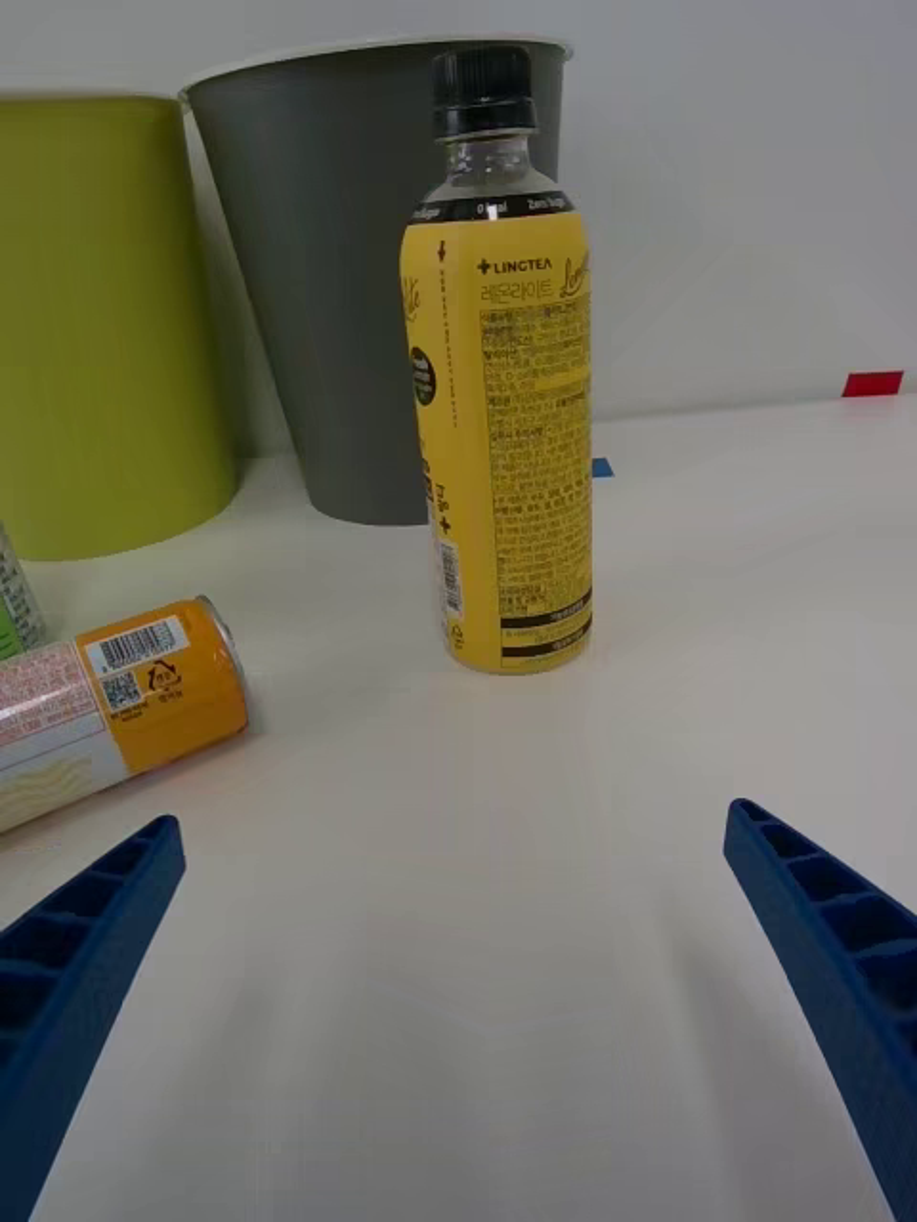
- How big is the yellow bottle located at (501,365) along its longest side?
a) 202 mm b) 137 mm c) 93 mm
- a
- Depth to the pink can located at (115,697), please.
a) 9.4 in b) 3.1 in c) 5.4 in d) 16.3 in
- a
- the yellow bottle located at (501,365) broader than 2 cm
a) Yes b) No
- a
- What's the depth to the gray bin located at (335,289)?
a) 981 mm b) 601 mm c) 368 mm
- c
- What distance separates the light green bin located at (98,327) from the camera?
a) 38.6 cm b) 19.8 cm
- a
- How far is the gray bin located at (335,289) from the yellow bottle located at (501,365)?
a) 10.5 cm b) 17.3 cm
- b
